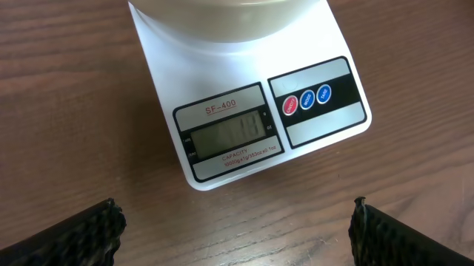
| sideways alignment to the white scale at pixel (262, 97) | Right: 1.8 centimeters. |
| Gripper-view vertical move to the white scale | Up. |
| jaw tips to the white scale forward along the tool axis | 9.8 centimeters. |
